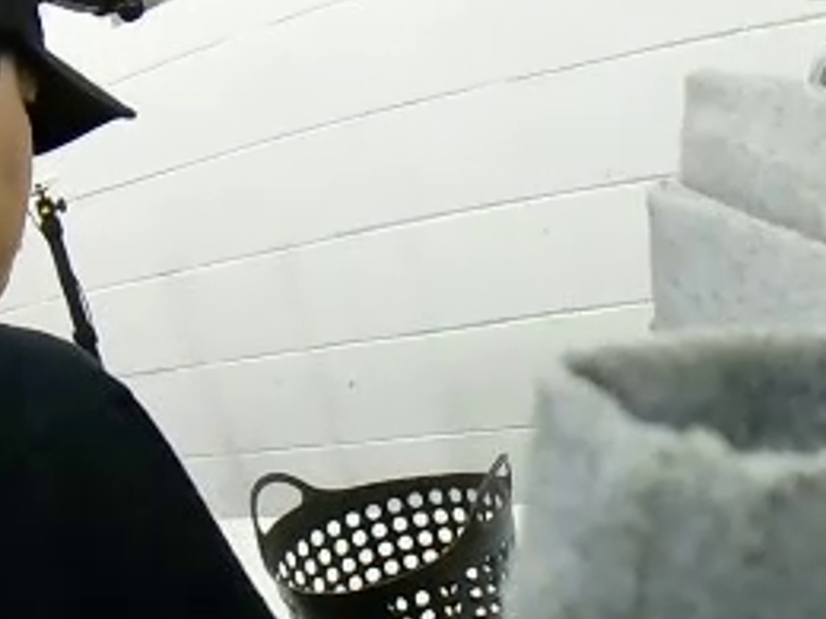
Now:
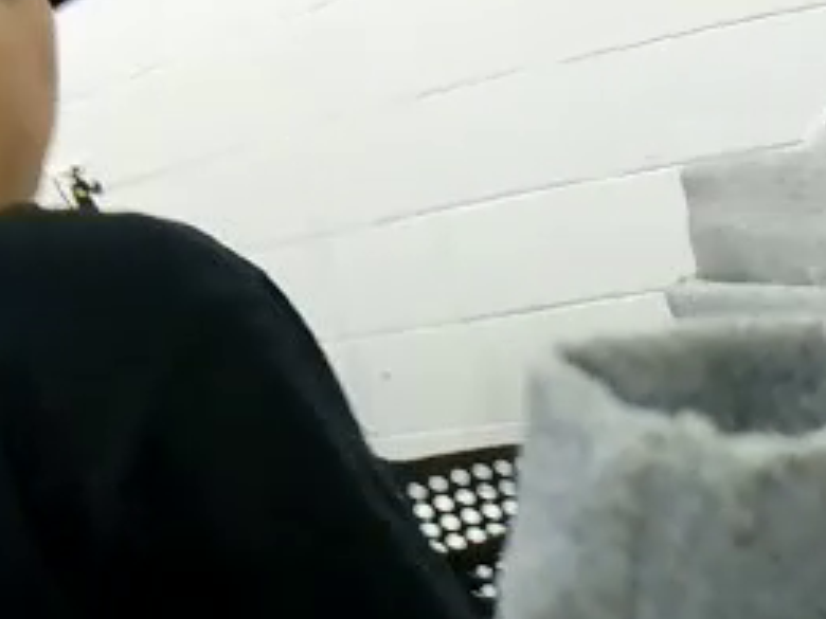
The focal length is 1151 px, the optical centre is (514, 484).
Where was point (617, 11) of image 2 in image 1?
[571, 28]
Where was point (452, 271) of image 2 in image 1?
[413, 283]
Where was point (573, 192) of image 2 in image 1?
[529, 207]
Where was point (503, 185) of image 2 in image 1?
[461, 200]
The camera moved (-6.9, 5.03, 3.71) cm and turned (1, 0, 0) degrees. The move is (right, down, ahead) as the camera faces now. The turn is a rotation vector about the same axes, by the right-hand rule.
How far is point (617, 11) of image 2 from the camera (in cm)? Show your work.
Match in image 1: (571, 28)
Lens distortion: too large to triangulate
Depth ≈ 164.4 cm
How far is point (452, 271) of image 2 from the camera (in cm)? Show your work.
Match in image 1: (413, 283)
Lens distortion: small
Without the rotation = (413, 283) rotated by (-1, 0, 0) degrees = (413, 304)
Parallax in x = 413 - 452 = -39 px
Pixels from centre = 413 - 514 = -101 px
Depth = (focal length · move right - pixels from centre · move ahead) / parallax = (1151 · (-6.9) - (-101) · 3.71) / (-39) = (-7941.9 - (-374.71)) / (-39) = -7567.19 / (-39) = 194.0 cm
